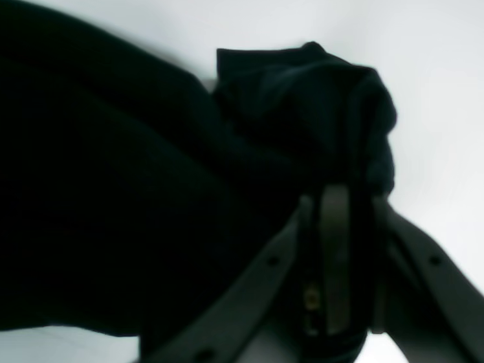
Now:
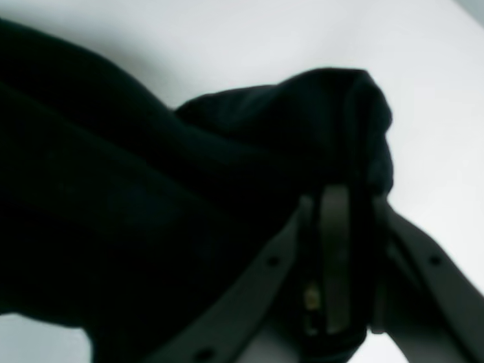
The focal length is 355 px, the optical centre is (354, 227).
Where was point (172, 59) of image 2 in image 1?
out of view
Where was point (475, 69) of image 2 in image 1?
out of view
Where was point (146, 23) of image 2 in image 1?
out of view
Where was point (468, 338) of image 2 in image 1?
on the gripper
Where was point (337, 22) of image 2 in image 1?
out of view
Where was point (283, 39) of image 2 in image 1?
out of view
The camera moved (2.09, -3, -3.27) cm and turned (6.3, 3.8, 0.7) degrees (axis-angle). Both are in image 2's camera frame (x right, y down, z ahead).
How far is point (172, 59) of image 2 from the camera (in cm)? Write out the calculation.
In image 1: out of view, so can't triangulate
Depth by eye ≈ 29.5 cm
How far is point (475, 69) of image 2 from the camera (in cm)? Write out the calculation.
In image 1: out of view, so can't triangulate
Depth by eye ≈ 43.6 cm
